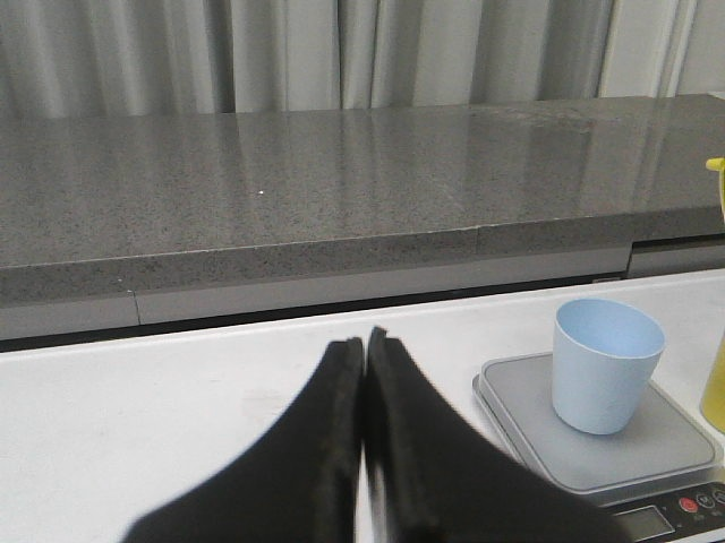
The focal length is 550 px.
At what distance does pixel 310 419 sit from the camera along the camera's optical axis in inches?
3.32

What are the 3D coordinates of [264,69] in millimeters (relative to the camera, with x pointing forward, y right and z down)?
(1125, -200, -357)

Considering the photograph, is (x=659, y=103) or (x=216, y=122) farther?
(x=659, y=103)

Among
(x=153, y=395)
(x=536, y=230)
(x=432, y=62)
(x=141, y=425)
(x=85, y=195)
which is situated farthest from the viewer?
(x=432, y=62)

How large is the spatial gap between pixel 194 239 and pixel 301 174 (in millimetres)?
230

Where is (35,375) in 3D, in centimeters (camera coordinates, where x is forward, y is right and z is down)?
(53.8, -31.5, 12.4)

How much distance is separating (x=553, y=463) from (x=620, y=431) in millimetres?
65

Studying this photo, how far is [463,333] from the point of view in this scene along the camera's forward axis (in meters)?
0.604

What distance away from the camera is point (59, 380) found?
0.532 m

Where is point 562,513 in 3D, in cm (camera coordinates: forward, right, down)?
(6.1, 2.2, 2.9)

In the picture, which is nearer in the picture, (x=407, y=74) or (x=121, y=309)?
(x=121, y=309)

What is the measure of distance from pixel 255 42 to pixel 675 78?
940 mm

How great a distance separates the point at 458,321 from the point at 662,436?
0.242m

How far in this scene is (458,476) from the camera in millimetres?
68

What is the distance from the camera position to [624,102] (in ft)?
4.056

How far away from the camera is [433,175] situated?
77.4 centimetres

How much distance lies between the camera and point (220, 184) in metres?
0.737

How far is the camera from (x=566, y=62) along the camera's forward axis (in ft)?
4.130

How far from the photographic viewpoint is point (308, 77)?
1.125 metres

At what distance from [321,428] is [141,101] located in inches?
44.59

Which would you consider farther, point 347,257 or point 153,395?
point 347,257

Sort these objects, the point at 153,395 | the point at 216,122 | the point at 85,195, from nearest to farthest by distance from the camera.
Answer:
the point at 153,395, the point at 85,195, the point at 216,122

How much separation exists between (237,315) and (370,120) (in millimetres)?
584
